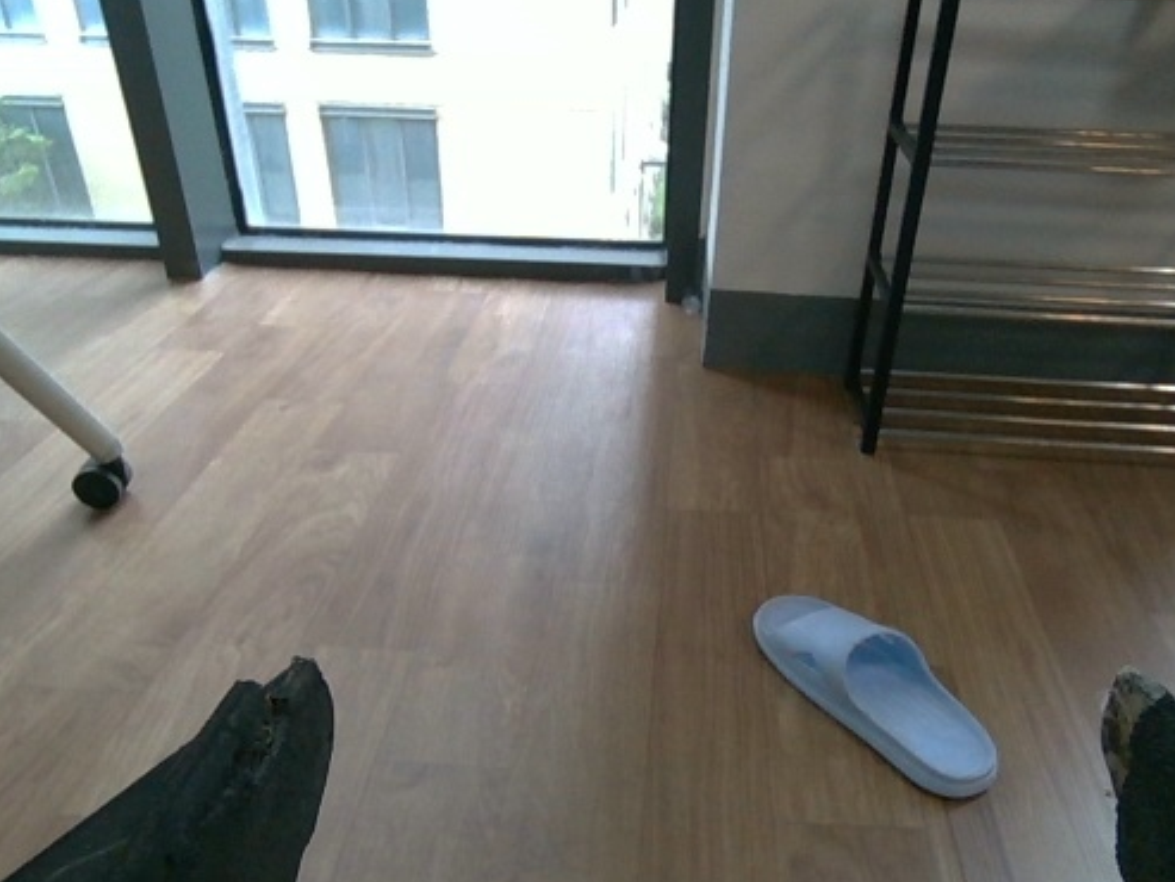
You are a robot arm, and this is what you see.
Question: In this image, would the pale blue-white slide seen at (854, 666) be right or left of the small caster wheel?
Answer: Right.

Question: With the small caster wheel as the fixed target, is the pale blue-white slide moved down or up in the image?
Answer: Up.

